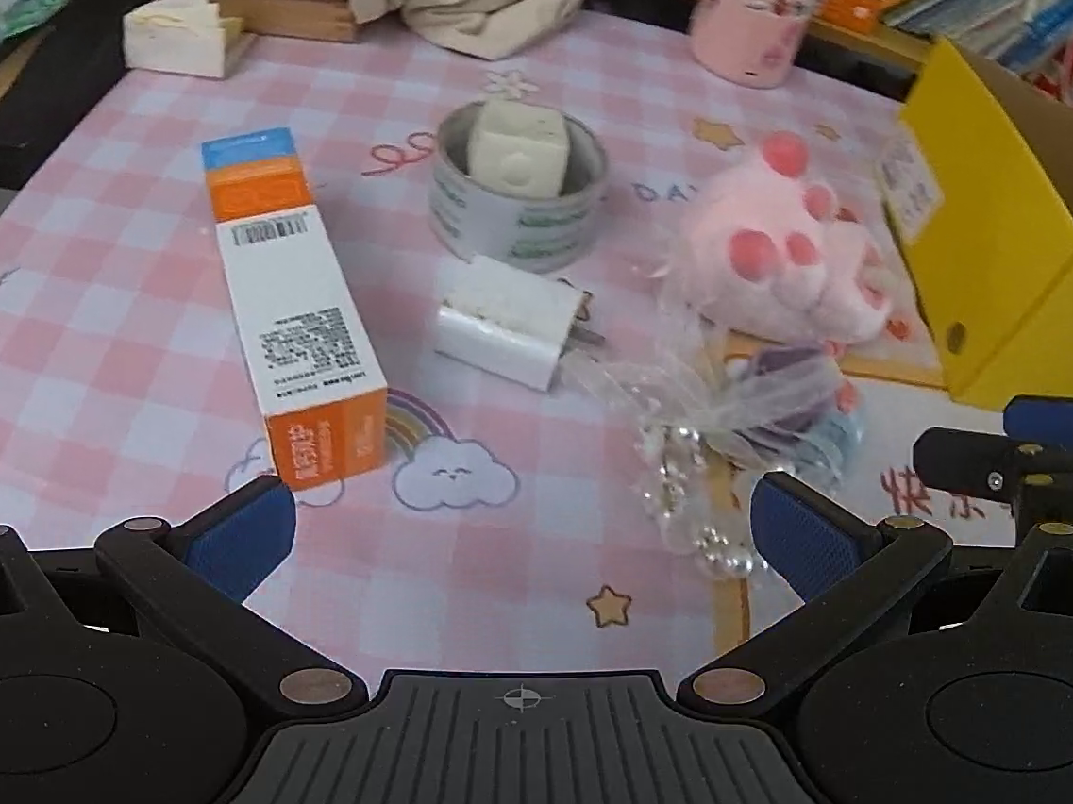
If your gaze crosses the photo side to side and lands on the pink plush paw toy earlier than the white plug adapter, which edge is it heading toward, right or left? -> left
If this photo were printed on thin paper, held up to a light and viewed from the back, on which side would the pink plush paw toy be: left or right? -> left
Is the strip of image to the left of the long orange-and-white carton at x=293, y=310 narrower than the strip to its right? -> yes
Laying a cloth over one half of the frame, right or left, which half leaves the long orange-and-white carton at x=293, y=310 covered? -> left
